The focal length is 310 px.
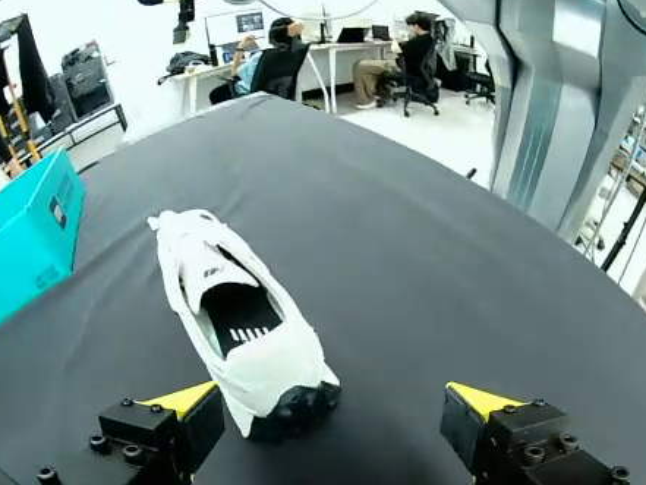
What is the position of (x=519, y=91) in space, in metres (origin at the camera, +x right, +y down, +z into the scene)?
(0.464, -0.379, 0.573)

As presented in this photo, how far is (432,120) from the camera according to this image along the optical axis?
285.9cm

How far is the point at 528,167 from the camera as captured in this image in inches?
24.05

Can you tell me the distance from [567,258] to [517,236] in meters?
0.085

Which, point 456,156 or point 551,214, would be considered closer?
point 551,214

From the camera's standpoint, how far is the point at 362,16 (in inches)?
116.95

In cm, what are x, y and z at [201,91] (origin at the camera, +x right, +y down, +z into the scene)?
(-113.5, -143.0, 249.7)

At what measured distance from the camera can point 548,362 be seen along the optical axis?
0.764 ft

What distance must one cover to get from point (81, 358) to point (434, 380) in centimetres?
39.0

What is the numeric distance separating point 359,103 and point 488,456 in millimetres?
3535

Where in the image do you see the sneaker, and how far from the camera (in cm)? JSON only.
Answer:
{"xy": [236, 324], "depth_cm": 25.4}

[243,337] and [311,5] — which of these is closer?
[243,337]

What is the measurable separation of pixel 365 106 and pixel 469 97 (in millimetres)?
1586

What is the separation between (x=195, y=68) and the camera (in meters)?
2.197

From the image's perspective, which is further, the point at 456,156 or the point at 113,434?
the point at 456,156

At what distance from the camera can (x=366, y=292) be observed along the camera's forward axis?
1.052ft

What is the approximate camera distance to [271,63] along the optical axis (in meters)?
1.954

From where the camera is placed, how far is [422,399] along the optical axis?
0.228m
